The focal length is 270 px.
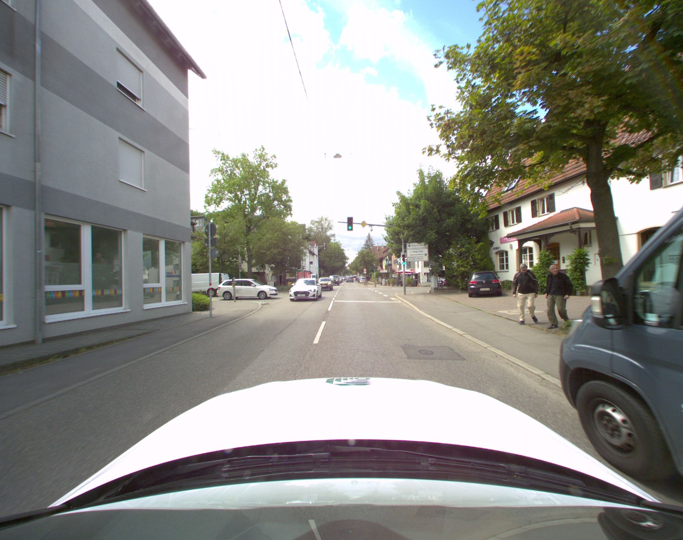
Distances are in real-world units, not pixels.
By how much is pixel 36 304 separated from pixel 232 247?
20938 mm

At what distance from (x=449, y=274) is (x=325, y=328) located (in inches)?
577

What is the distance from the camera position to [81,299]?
7624 mm

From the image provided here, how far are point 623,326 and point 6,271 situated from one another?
10.5 meters

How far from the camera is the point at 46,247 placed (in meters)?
6.72

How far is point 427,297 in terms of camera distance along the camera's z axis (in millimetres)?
17889

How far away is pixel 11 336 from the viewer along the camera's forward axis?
6.02 metres

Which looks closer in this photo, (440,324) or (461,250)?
(440,324)

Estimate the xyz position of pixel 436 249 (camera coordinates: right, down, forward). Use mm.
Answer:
(7715, -1607, 21902)

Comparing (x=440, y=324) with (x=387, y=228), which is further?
(x=387, y=228)

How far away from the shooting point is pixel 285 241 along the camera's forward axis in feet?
96.7

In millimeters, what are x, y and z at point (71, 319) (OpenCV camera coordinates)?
(-7052, 1285, 7173)

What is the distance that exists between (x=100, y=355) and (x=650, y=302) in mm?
8235

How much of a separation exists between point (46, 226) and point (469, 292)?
57.1 feet

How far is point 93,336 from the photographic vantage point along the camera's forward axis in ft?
23.6

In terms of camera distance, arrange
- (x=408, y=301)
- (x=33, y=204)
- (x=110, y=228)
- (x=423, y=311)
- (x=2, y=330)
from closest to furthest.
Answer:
(x=2, y=330), (x=33, y=204), (x=110, y=228), (x=423, y=311), (x=408, y=301)

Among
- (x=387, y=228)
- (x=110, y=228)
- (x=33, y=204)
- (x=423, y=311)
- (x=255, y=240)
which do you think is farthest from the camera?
(x=255, y=240)

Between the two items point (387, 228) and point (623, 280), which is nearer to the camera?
point (623, 280)

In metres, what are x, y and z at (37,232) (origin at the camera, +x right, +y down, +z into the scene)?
(-7.22, -0.88, 6.57)

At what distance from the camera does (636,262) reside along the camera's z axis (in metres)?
2.01

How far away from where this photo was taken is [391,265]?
2705 inches

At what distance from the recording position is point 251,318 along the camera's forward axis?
10660 millimetres

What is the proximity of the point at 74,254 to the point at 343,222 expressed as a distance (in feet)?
49.8
